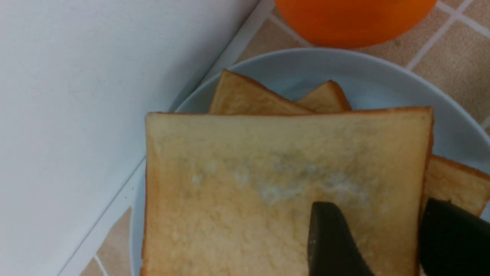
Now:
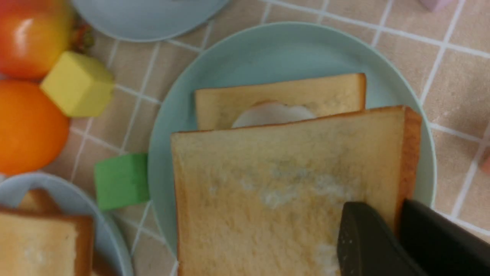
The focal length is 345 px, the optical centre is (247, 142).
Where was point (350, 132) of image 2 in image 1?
moved
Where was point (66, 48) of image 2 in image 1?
out of view
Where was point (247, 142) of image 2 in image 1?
moved
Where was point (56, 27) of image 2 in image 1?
out of view
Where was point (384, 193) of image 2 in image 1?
moved
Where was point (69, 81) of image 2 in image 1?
out of view
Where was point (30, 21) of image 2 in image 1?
out of view
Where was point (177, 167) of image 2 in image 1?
moved
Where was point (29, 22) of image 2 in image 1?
out of view
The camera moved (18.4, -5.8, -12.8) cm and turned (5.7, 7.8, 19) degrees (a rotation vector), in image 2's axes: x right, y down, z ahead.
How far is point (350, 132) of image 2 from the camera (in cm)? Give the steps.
Match in image 1: it moved, so can't triangulate
Depth ≈ 11.3 cm
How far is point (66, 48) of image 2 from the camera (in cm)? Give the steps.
Match in image 1: out of view, so can't triangulate
Depth ≈ 28.0 cm
